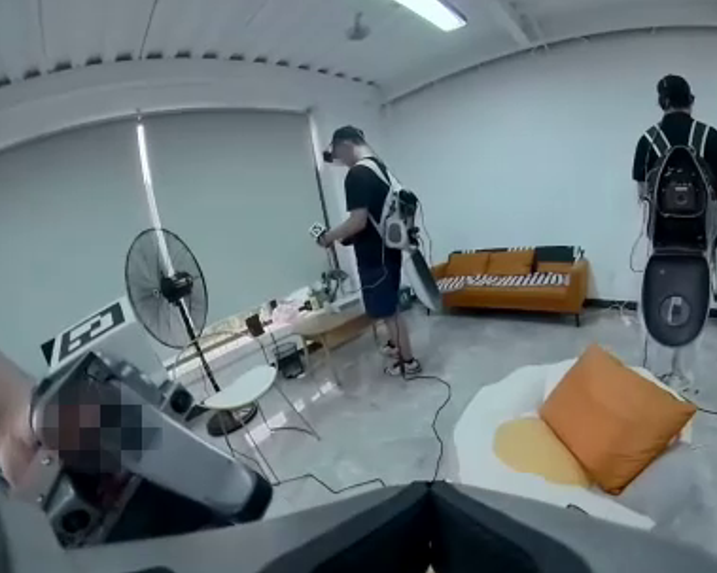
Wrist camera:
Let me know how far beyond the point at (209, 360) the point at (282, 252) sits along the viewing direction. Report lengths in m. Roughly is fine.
around 0.7 metres
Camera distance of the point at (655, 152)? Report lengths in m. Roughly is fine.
around 0.8 metres
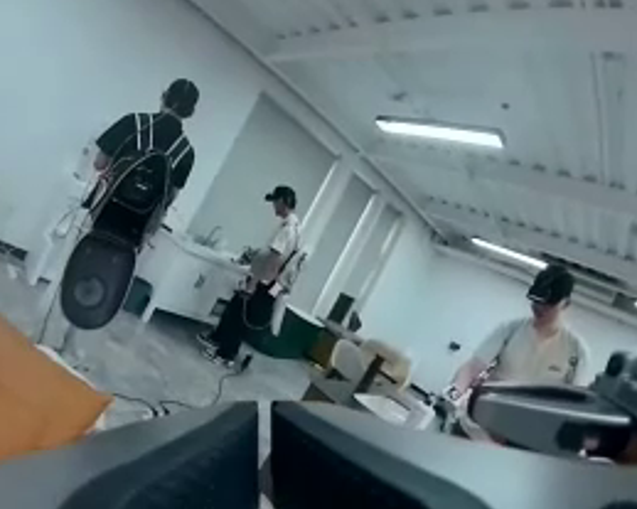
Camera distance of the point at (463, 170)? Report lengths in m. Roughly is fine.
around 3.9 metres
